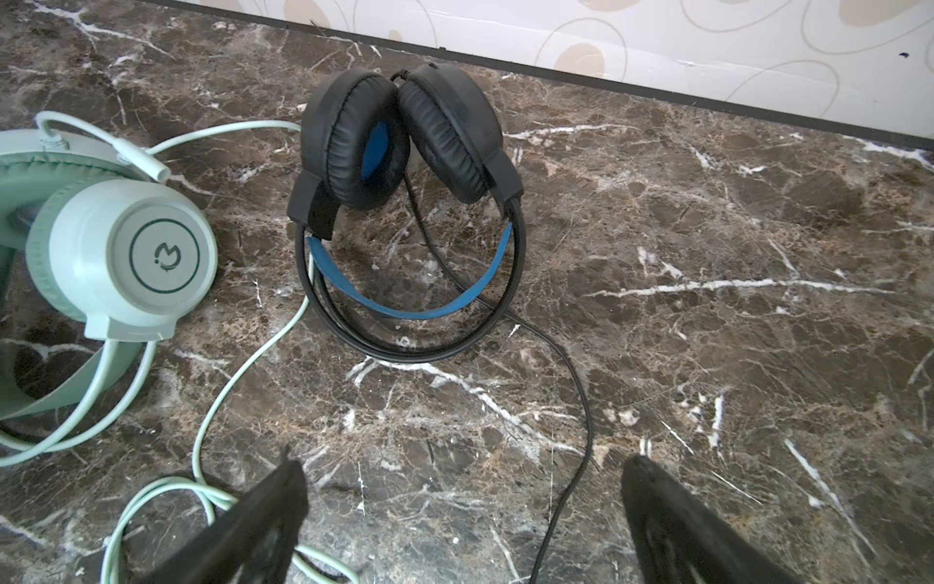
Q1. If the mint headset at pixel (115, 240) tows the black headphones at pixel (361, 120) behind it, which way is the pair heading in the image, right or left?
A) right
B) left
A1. B

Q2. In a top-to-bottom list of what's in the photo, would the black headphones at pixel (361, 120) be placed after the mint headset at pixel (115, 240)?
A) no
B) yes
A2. A

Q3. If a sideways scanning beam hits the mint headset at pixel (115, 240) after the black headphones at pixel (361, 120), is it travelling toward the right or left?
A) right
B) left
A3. B

